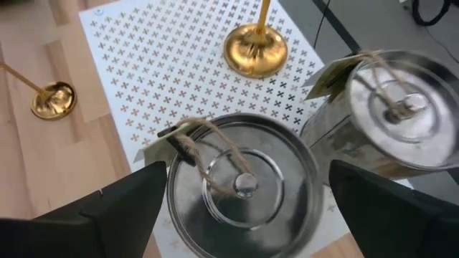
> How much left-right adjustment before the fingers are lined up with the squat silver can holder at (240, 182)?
5 millimeters to the left
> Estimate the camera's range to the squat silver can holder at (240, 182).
Approximately 106 millimeters
